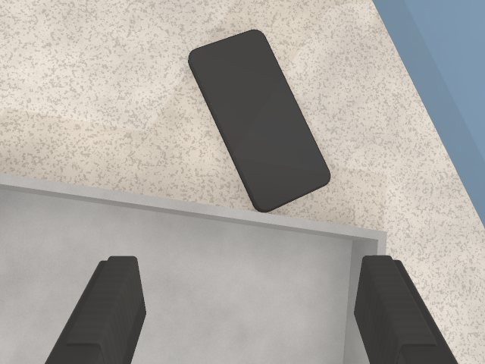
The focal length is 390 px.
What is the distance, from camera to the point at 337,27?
0.354 m

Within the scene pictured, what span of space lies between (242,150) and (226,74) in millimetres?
65

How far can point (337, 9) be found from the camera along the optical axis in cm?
35.7

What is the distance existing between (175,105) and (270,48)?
95 millimetres

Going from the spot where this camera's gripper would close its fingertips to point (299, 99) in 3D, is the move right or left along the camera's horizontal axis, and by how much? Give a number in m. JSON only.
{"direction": "right", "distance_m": 0.047}

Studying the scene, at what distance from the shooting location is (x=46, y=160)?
290mm

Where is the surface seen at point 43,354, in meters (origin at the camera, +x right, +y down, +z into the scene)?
(-0.137, 0.119, 0.266)

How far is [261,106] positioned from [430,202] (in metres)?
0.172

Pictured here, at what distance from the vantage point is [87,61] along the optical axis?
30.7 centimetres

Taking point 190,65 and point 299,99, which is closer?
point 190,65

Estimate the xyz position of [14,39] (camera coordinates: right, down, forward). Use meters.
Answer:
(-0.176, -0.111, 0.300)

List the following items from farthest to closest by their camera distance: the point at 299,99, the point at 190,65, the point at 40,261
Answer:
the point at 299,99
the point at 190,65
the point at 40,261

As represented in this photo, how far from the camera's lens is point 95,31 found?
0.312 m

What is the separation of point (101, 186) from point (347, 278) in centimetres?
20.8

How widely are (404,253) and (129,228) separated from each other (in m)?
0.228

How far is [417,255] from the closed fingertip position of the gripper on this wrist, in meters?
0.250

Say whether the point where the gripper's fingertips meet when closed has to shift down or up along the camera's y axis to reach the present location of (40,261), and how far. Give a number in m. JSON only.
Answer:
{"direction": "down", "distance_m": 0.021}

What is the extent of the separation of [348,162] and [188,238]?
15.1cm

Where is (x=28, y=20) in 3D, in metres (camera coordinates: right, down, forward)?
(-0.169, -0.127, 0.304)

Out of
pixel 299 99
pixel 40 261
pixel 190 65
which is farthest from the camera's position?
pixel 299 99

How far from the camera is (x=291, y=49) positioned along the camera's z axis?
342mm

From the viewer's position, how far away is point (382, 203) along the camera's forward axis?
1.095 ft

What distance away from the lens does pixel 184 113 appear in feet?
1.032

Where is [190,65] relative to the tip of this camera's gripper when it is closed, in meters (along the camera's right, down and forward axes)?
(-0.045, -0.131, 0.183)

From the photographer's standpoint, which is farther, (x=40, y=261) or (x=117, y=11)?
(x=117, y=11)

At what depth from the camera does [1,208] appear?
0.276m
